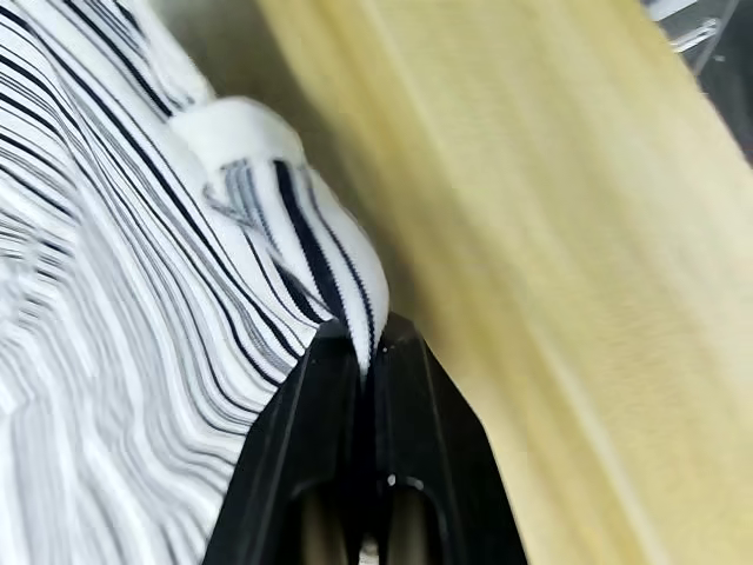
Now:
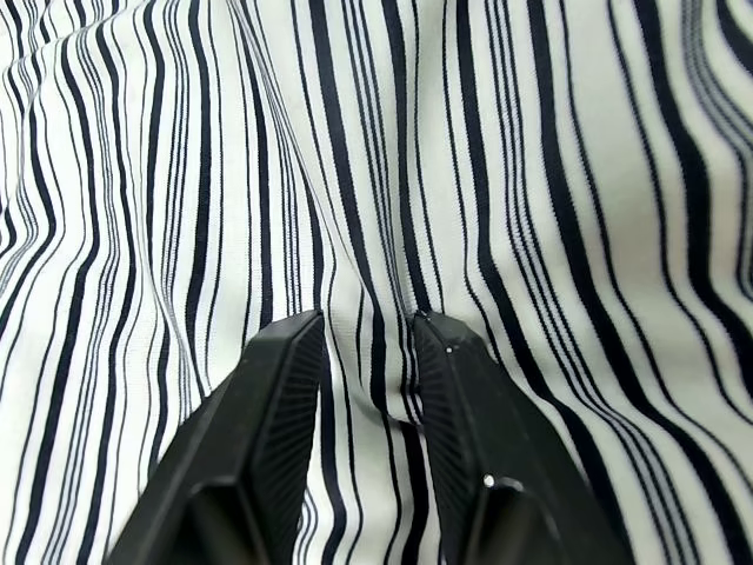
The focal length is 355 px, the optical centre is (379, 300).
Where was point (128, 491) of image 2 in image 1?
out of view
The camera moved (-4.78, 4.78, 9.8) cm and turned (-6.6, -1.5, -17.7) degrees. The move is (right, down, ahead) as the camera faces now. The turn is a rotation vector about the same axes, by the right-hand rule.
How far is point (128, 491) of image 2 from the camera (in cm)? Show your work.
In image 1: out of view, so can't triangulate
Estimated depth ~ 11.6 cm
